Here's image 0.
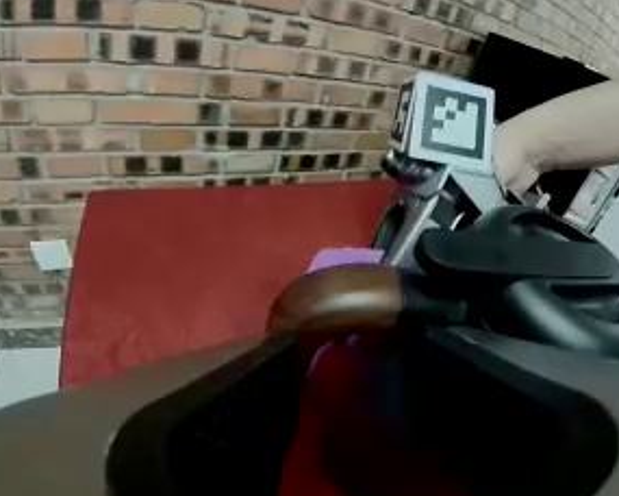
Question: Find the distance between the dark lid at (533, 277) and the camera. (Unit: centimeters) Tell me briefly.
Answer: Roughly 9.9 cm from the viewpoint.

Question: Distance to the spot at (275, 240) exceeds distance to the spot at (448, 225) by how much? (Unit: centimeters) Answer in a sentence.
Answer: The gap is 17.2 cm.

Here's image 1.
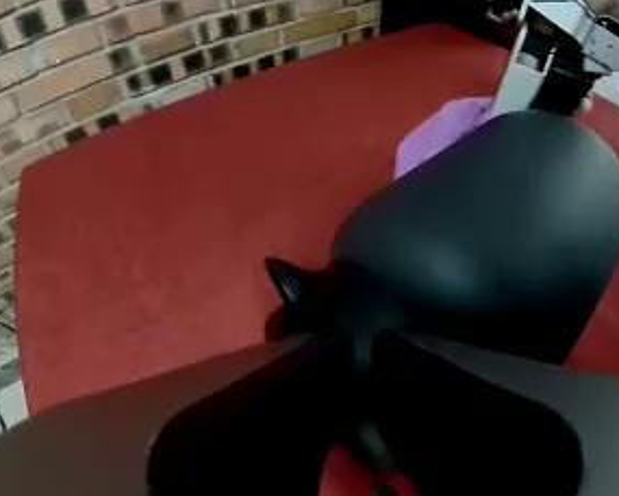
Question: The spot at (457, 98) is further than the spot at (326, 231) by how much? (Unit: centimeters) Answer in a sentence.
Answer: That's about 10.3 cm.

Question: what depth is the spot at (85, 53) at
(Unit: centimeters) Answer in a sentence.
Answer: It's about 48.0 cm away.

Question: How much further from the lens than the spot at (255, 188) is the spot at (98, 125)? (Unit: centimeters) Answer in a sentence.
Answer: My estimate is 27.5 cm.

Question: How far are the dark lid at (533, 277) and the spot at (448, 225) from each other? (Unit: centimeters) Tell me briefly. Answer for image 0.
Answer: 14.3 cm or so.

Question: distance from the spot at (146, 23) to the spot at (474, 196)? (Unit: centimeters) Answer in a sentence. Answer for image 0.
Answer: They're about 56.4 cm apart.

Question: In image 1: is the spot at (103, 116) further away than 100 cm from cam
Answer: No

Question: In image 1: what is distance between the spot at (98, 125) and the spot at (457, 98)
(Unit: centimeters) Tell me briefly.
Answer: Roughly 67.9 cm.

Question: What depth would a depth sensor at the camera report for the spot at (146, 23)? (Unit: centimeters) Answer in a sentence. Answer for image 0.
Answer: That's 44.2 cm.

